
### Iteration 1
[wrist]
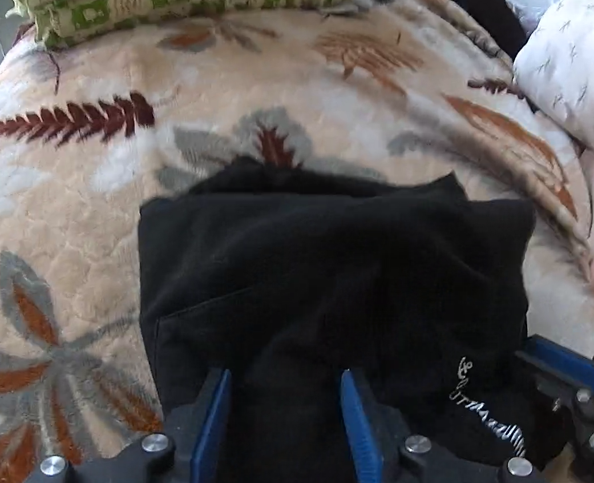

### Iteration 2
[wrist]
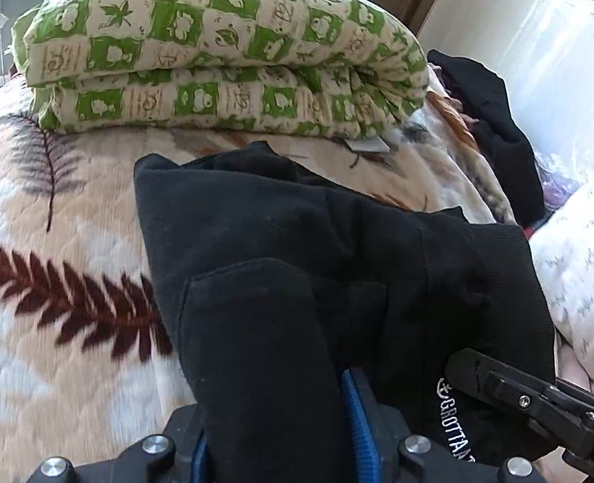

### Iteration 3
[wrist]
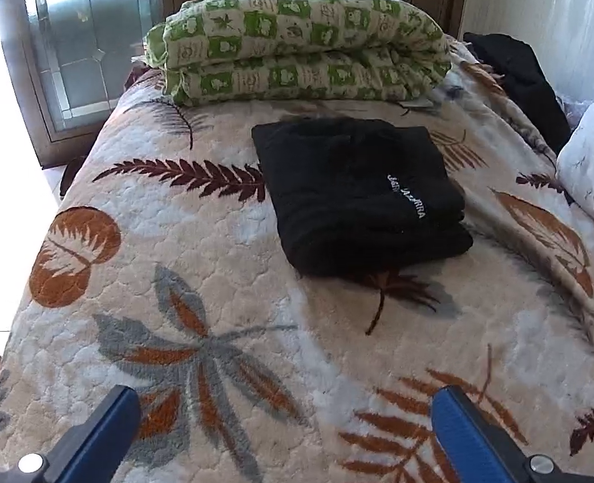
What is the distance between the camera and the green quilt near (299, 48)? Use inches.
17.5 in.
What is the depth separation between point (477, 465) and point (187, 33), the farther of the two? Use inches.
11.8 in.
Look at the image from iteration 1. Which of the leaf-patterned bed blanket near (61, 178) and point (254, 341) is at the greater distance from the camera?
The leaf-patterned bed blanket near (61, 178).
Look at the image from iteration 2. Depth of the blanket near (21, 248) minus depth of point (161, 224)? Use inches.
3.7 in.
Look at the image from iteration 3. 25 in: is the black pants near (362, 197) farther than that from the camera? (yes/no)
No.
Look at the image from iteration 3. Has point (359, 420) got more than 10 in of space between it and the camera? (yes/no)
No.
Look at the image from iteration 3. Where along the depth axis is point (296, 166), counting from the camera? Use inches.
11.7 in.
